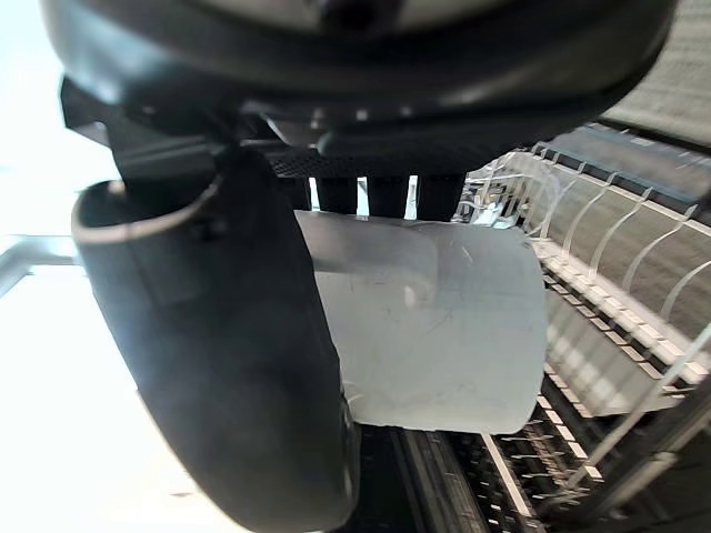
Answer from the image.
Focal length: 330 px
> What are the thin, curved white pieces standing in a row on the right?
They are wire prongs.
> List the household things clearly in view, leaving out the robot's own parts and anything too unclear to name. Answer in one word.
Rack
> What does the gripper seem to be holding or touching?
It seems to be touching a smooth, pale object with rounded corners.
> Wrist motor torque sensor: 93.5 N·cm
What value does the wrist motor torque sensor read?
93.5 N·cm
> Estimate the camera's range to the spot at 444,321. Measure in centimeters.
9.2 centimeters
